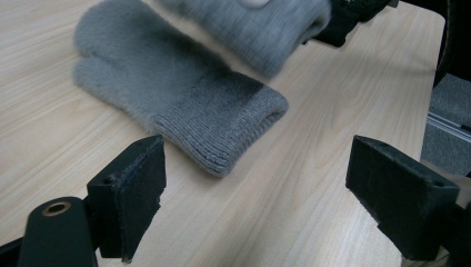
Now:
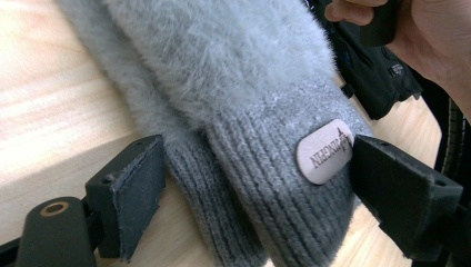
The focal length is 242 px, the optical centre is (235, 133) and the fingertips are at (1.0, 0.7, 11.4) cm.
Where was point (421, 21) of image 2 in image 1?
out of view
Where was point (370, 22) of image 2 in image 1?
out of view
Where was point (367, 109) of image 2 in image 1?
[327, 41]
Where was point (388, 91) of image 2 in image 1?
[343, 18]
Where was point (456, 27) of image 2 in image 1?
out of view
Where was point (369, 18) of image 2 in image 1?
out of view
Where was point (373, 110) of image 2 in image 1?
[332, 40]
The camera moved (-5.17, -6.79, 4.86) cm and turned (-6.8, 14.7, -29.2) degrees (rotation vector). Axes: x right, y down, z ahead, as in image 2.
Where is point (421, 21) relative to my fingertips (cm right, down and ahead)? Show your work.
Match in image 1: out of view, so can't triangulate
Estimated depth ≈ 16.1 cm
Right of the camera = (x - centre x) × depth / focal length = (421 - 235) × 16.1 / 242 = 12.4 cm
Down from the camera = (y - centre y) × depth / focal length = (21 - 133) × 16.1 / 242 = -7.5 cm
From the fingertips = (right, down, depth) - fingertips = (12.4, -7.5, 16.1) - (1.0, 0.7, 11.4) = (11.4, -8.2, 4.7) cm
Between the fingers? no
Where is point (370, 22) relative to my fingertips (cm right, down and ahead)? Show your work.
Match in image 1: out of view, so can't triangulate
Estimated depth ≈ 18.7 cm
Right of the camera = (x - centre x) × depth / focal length = (370 - 235) × 18.7 / 242 = 10.4 cm
Down from the camera = (y - centre y) × depth / focal length = (22 - 133) × 18.7 / 242 = -8.6 cm
From the fingertips = (right, down, depth) - fingertips = (10.4, -8.6, 18.7) - (1.0, 0.7, 11.4) = (9.4, -9.3, 7.3) cm
Between the fingers? no
